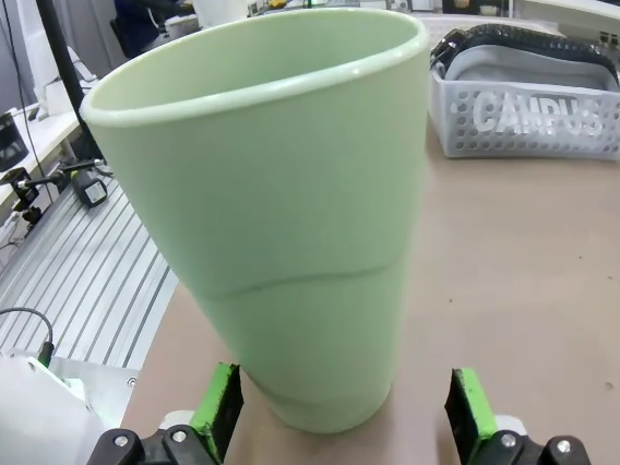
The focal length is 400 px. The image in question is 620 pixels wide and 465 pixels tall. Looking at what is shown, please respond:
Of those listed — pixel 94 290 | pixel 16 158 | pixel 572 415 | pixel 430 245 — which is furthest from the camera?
pixel 16 158

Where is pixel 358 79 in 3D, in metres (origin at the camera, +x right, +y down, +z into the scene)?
(0.008, -0.025, 0.062)

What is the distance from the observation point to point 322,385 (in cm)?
12.8

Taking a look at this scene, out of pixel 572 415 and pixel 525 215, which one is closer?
pixel 572 415

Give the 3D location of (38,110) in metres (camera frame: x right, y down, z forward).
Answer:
(-0.782, -0.360, 0.917)

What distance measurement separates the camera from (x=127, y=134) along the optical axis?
65 millimetres

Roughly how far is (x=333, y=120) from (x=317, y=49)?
70 millimetres

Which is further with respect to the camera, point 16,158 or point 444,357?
point 16,158

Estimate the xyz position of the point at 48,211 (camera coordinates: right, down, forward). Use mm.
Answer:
(-520, -49, 669)

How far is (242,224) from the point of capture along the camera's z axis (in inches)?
3.01

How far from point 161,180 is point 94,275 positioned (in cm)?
51.9

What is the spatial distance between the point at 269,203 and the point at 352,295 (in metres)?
0.038

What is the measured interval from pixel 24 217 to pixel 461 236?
0.780 metres

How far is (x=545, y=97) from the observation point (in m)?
0.275

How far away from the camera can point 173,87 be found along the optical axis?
0.115 m

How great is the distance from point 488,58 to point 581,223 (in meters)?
0.151

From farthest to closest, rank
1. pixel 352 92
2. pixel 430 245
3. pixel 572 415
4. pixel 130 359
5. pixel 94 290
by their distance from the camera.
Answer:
1. pixel 94 290
2. pixel 130 359
3. pixel 430 245
4. pixel 572 415
5. pixel 352 92

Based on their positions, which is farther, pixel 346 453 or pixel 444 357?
pixel 444 357

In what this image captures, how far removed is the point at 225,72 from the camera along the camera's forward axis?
0.416 ft

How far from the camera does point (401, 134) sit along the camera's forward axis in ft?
0.251

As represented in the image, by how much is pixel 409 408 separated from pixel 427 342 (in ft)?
0.131

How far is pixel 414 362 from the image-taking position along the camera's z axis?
190 millimetres

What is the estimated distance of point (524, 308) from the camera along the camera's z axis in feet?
0.663
